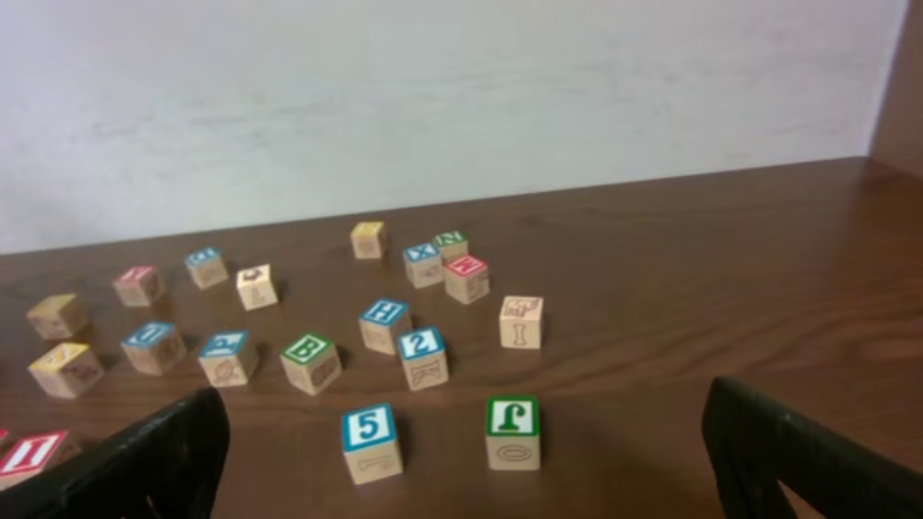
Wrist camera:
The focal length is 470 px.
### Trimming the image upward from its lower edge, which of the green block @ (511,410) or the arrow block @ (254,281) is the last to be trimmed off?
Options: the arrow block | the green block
the arrow block

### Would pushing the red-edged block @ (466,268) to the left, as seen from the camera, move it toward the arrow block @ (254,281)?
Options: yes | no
yes

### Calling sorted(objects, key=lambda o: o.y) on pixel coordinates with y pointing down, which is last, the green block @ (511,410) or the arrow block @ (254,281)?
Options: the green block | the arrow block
the green block

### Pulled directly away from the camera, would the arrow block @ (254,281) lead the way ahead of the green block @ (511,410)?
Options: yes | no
yes

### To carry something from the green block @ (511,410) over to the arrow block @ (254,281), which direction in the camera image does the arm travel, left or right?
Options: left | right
left

